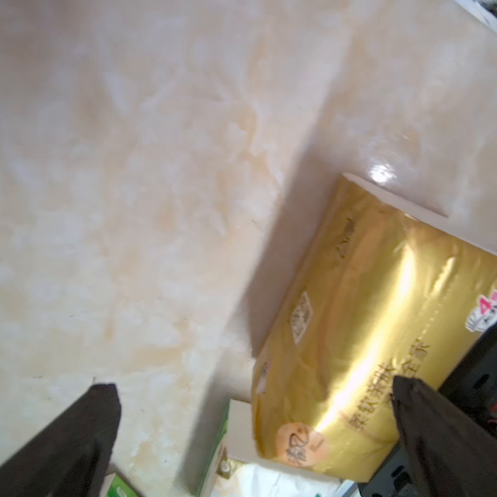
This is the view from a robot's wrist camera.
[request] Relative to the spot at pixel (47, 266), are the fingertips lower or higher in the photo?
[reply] Lower.
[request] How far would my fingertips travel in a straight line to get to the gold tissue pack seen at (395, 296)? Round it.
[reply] Approximately 8 centimeters.
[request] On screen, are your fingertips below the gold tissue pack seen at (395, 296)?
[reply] Yes.
